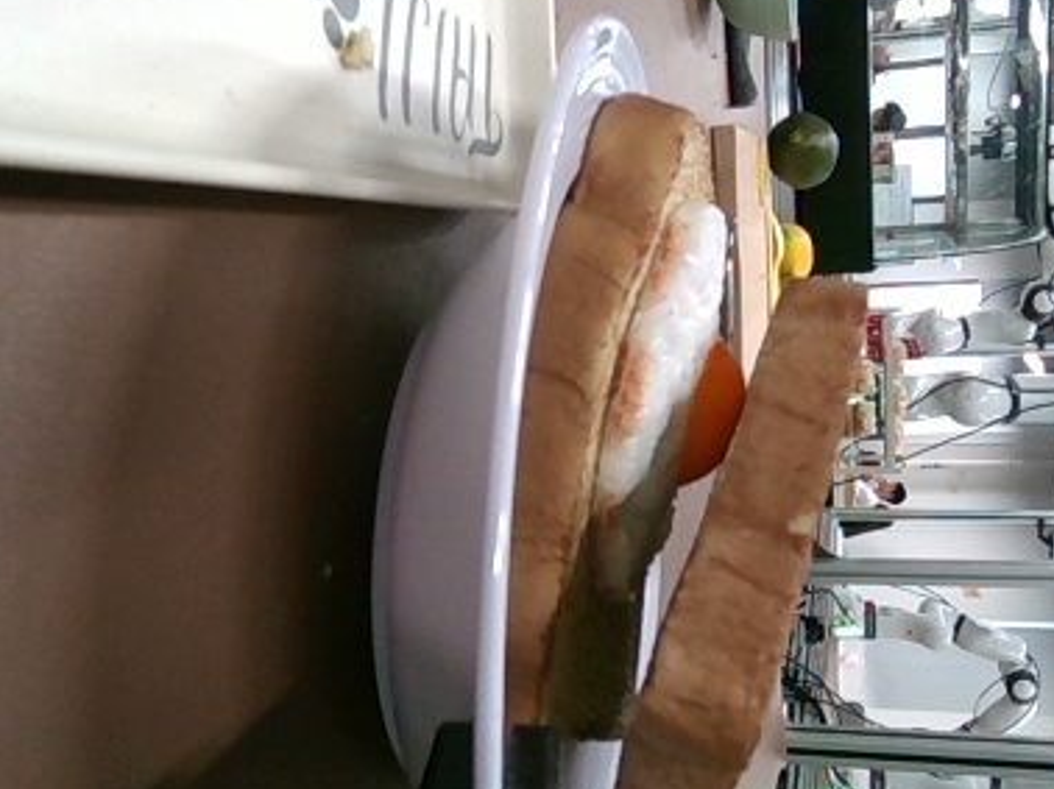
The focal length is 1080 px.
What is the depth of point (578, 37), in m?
0.19
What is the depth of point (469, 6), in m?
0.26
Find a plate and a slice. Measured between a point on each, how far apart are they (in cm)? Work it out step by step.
Plate: pixel (453, 430), depth ≈ 16.7 cm
Slice: pixel (726, 634), depth ≈ 17.3 cm
Gap across the image ≈ 5.4 cm
Depth gap = 17.3 - 16.7 = 0.6 cm
Distance = sqrt(gap across the image^2 + depth gap^2) = sqrt(5.4^2 + 0.6^2) = 5.4 cm
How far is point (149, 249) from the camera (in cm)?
14.4
